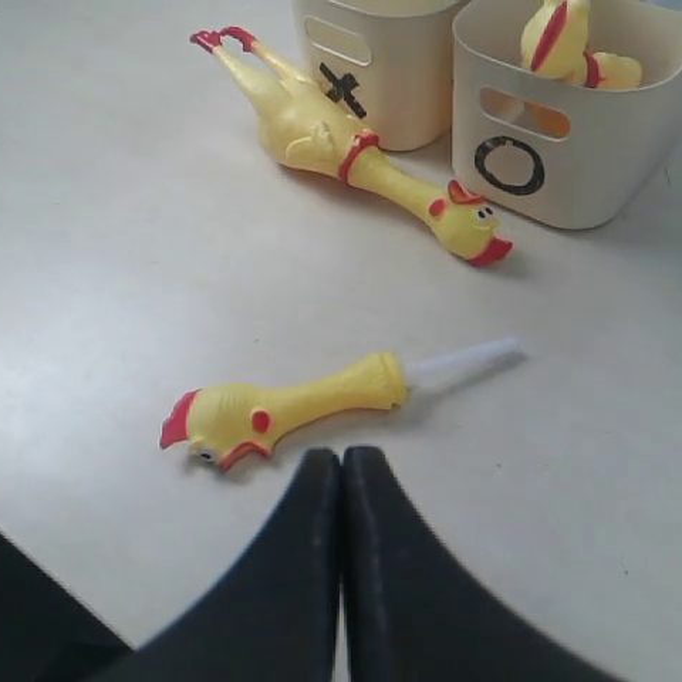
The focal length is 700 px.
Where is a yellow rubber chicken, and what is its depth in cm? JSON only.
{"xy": [307, 134], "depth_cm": 61.1}
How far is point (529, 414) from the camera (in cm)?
49.0
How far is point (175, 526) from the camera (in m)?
0.45
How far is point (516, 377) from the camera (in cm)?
51.1
